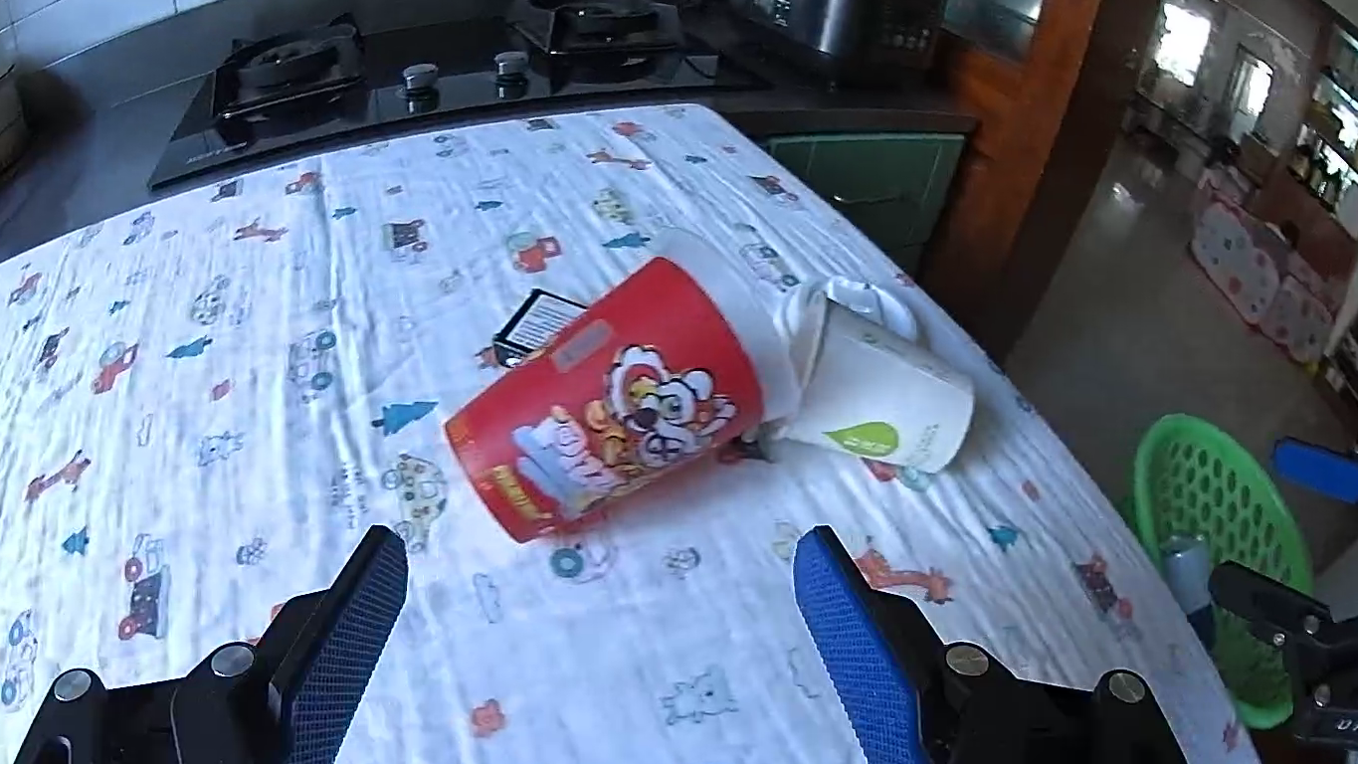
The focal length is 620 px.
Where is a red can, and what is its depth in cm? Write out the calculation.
Position in the image: (673, 366)
Opposite edges: (492, 512), (757, 303)
Span in the image = sqrt((757 - 492)**2 + (512 - 303)**2) = 337 px
Real span ~ 11.5 cm
Depth = focal length * real span / span in the image = 620 * 11.5 / 337 = 21.2 cm
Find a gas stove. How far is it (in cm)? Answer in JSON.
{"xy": [291, 93], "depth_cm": 60.8}
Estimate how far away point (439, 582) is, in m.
0.223
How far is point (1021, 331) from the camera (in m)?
1.049
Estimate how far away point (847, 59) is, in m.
0.685
